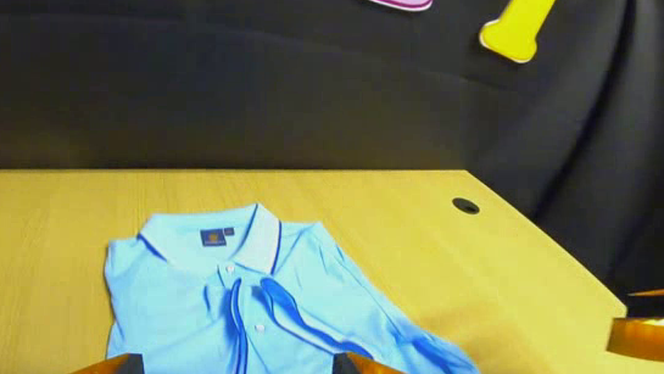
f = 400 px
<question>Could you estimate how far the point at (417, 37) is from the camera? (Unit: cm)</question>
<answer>51.2cm</answer>
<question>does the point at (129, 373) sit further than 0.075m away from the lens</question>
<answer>yes</answer>
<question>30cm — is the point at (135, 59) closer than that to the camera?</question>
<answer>no</answer>
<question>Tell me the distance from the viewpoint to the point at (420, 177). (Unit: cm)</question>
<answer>72.3cm</answer>
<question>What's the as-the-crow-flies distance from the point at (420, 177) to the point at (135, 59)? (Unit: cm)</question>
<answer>53.7cm</answer>
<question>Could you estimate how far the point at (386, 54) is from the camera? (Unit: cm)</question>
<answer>51.4cm</answer>
